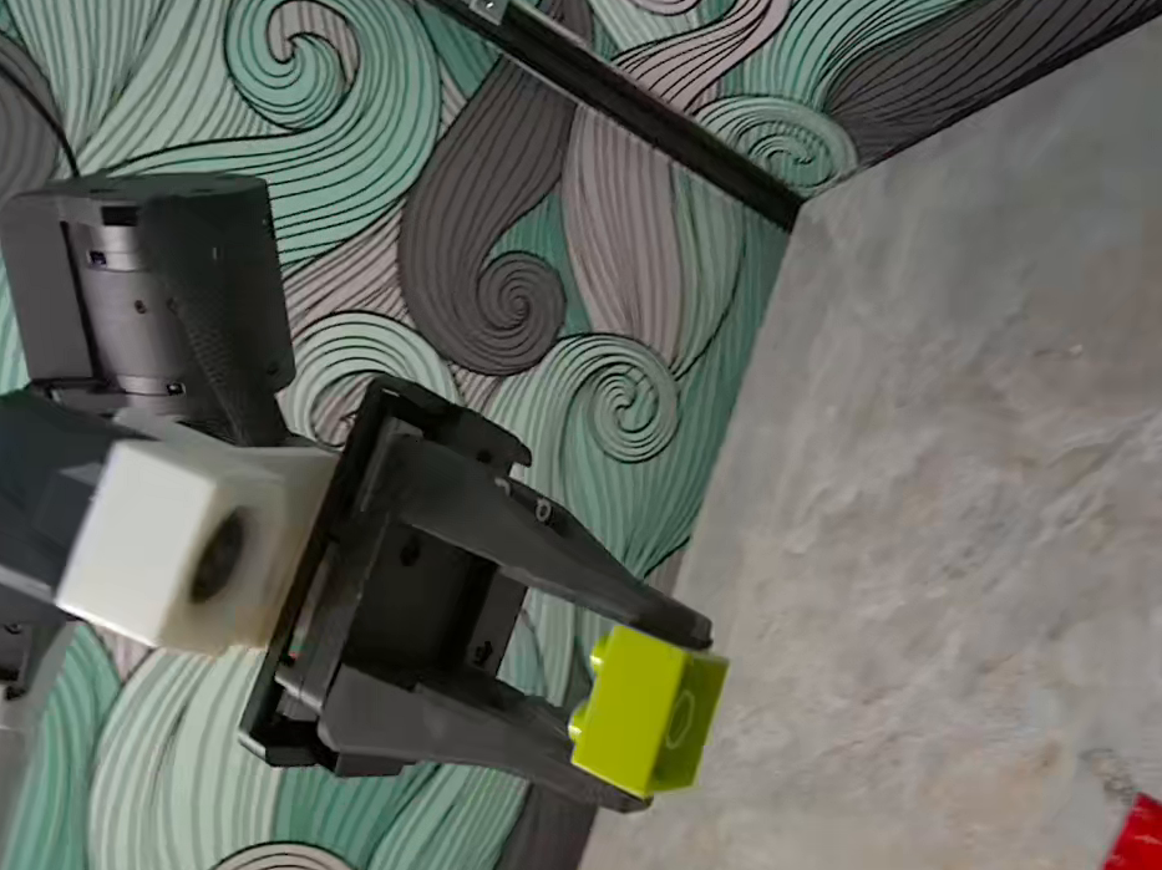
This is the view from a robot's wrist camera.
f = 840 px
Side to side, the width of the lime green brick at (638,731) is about 3.1 cm.
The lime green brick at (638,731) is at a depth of 20.0 cm.
